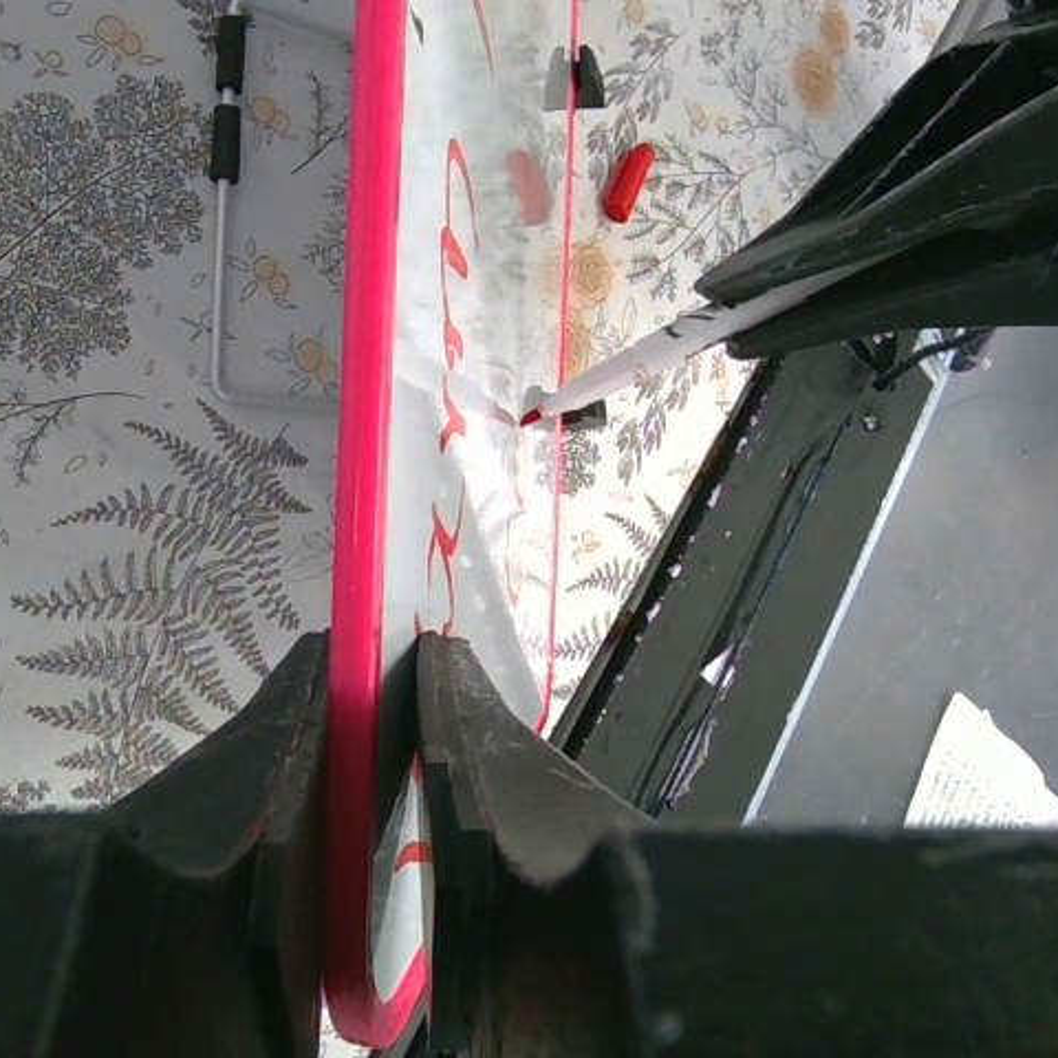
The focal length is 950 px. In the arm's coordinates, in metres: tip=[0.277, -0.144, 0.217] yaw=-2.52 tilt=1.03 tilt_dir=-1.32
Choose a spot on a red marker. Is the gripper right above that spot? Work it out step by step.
Red marker: at (627, 186)
Where the gripper would land: (89, 620)
Offset right in the image ≈ 0.243 m
Offset up in the image ≈ 0.202 m
Image right, in the arm's axes = (cos(yaw), sin(yaw)) = (cos(-2.52), sin(-2.52)) = (-0.813, -0.582)
Image up, in the arm's axes = (-sin(yaw), cos(yaw)) = (0.582, -0.813)
Move = offset right · image right + offset up · image up = 0.243 · (-0.813, -0.582) + 0.202 · (0.582, -0.813) = (-0.080, -0.306) m
Goal = tip + move = (0.277, -0.144) + (-0.080, -0.306) = (0.197, -0.450) m
Length of the move = √((-0.080)² + (-0.306)²) = 0.316 m
Lined up (within 0.02 m)? 0.316 ≥ 0.02, so no
